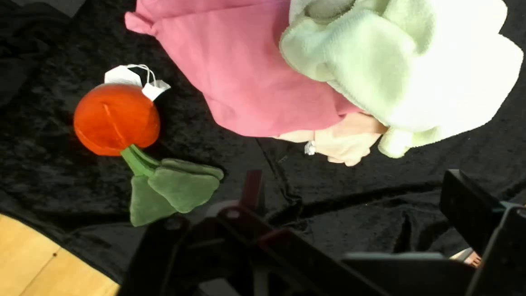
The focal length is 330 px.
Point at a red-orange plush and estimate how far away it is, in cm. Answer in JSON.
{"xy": [115, 113], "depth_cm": 32.5}
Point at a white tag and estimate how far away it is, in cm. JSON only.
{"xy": [152, 90], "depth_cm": 35.2}
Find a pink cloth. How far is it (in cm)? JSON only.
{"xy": [212, 12], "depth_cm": 28.3}
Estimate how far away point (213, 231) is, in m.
0.111
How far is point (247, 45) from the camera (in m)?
0.294
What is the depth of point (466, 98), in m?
0.265
